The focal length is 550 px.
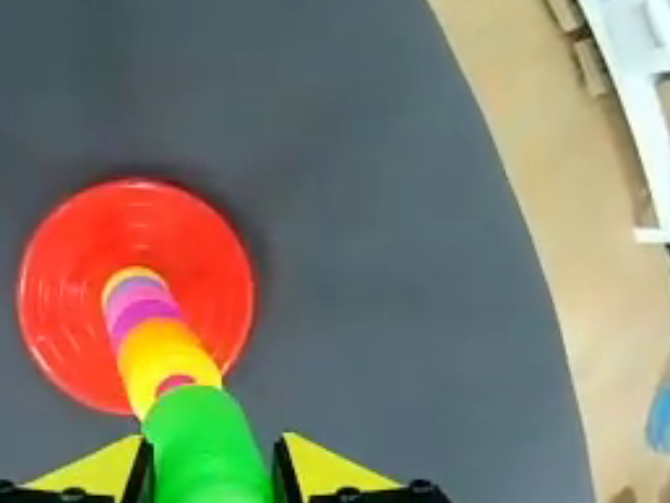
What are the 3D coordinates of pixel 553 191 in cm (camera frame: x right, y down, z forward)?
(60.8, -15.9, 143.2)

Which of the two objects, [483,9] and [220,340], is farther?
[483,9]

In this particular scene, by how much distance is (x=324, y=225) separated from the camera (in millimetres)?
436

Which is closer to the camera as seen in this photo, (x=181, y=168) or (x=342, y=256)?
(x=181, y=168)

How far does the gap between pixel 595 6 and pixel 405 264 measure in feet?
4.211

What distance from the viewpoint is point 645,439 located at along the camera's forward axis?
168.4cm

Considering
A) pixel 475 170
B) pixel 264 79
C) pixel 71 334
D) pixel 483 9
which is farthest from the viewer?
pixel 483 9

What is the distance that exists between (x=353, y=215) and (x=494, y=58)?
43.11 inches

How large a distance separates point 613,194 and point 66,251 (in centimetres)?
159.3

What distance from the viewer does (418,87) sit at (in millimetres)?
465

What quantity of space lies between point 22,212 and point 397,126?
30.7 cm

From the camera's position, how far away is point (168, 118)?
386 mm

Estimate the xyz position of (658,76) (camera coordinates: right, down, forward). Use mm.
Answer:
(997, -505, 1397)

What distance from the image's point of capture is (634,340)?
1.607 m

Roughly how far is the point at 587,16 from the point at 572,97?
0.242 meters

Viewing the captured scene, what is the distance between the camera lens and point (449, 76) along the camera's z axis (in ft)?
1.564

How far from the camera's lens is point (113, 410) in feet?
1.173

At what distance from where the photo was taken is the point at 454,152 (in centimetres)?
48.1

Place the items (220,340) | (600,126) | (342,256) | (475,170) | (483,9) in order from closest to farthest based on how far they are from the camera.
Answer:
1. (220,340)
2. (342,256)
3. (475,170)
4. (483,9)
5. (600,126)

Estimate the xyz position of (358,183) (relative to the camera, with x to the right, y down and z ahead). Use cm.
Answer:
(2.0, -5.5, 44.6)

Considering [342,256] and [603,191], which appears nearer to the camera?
[342,256]

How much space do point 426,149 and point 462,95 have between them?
0.068 m

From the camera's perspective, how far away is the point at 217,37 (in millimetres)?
397
